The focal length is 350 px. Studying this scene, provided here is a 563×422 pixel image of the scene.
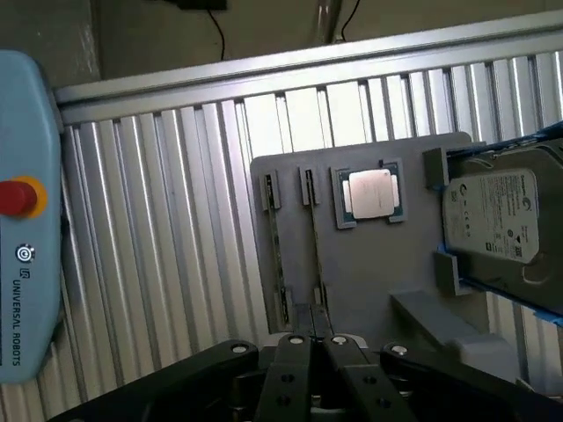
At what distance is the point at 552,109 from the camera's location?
32.6cm

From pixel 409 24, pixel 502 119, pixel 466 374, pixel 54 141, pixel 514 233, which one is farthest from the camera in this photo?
pixel 409 24

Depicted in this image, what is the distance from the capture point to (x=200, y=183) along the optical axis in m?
0.335

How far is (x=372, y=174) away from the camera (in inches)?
12.10

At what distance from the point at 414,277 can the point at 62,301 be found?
0.345 metres

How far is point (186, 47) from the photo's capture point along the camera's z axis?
114.4cm

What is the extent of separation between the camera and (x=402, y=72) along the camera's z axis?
32.6 centimetres

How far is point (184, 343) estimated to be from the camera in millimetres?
339

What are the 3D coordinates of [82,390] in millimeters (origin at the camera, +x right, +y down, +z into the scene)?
(-199, 177, 344)

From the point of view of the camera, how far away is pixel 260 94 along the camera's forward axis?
0.332 metres

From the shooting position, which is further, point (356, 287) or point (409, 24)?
point (409, 24)

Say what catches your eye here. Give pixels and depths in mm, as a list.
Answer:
- teach pendant (25, 220): 297 mm
- CPU (369, 193): 309 mm
- slatted table (158, 265): 339 mm
- grey holder plate (369, 272): 325 mm
- silver hard drive (493, 216): 240 mm
- ram (315, 236): 322 mm

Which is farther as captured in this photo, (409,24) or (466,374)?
(409,24)

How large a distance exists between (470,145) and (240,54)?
40.18 inches

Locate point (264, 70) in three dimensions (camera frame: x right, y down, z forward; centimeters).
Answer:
(-1.6, -13.8, 32.9)

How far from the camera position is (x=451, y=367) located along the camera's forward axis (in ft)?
0.299

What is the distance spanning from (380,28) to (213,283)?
3.605 feet

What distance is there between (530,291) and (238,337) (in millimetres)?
243
